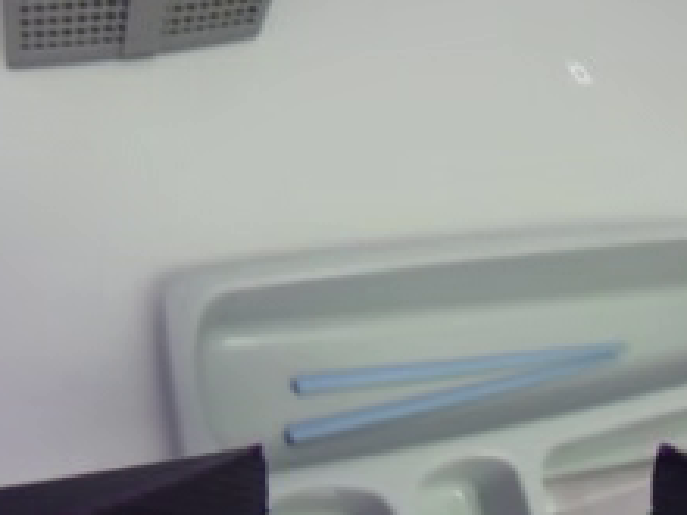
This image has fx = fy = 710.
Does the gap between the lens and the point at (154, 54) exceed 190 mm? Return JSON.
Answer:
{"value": true}
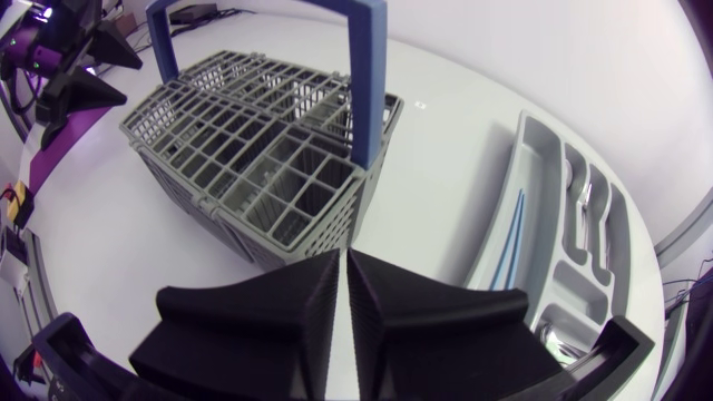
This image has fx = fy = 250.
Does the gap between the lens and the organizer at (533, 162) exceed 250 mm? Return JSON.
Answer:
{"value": true}
